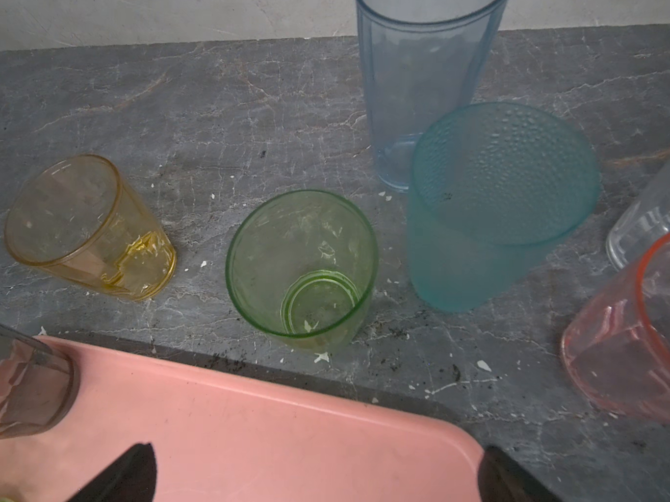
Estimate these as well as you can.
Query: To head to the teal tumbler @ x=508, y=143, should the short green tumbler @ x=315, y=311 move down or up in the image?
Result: up
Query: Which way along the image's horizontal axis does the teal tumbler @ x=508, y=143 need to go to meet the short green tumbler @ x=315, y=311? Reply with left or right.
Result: left
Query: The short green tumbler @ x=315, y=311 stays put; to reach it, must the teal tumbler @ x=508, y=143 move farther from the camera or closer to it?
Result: farther
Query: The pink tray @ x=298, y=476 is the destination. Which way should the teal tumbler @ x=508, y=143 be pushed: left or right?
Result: left
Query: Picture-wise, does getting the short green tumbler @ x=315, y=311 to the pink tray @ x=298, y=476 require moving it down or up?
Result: down
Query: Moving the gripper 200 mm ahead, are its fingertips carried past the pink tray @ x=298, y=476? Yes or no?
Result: Yes
